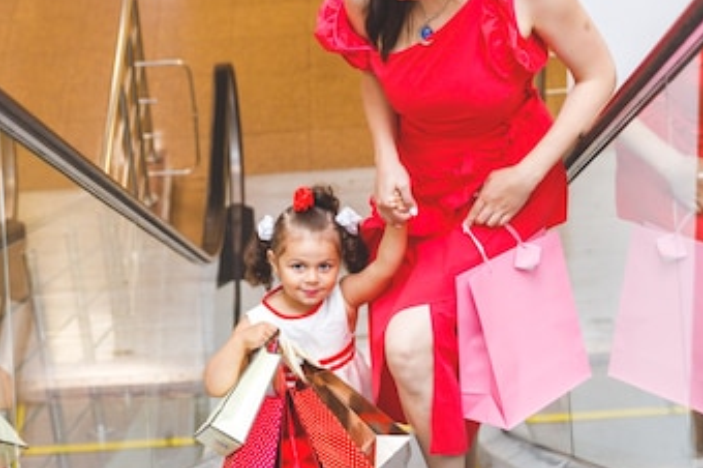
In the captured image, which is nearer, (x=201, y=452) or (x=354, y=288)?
(x=354, y=288)

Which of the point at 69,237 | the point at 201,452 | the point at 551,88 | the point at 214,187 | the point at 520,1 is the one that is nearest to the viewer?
the point at 520,1

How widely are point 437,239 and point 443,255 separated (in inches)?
1.8

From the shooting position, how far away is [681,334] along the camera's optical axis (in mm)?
3465

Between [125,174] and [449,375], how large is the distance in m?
4.84

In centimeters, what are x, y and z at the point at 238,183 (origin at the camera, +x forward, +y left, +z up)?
(797, 59, 26)

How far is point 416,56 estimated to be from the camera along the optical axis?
3305 millimetres

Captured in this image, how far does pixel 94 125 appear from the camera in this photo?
9395 millimetres

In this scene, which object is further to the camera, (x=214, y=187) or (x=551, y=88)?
(x=551, y=88)

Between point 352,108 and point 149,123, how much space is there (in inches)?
50.3

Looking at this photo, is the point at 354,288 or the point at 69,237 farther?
the point at 69,237

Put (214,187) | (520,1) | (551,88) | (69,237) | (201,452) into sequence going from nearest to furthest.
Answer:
(520,1)
(69,237)
(201,452)
(214,187)
(551,88)

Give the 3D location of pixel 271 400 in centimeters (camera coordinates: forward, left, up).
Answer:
(361, 19, -40)

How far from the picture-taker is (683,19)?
2984 mm

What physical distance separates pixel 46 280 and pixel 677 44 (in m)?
2.08

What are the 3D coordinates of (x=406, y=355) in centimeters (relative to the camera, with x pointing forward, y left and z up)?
(348, -13, -28)

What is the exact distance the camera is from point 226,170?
296 inches

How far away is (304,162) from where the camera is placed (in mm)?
9213

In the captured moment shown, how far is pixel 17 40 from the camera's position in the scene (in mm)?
10271

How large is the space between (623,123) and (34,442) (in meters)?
1.70

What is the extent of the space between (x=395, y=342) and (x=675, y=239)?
687 millimetres

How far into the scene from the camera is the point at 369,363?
3979 millimetres

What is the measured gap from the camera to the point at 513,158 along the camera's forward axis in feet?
11.4
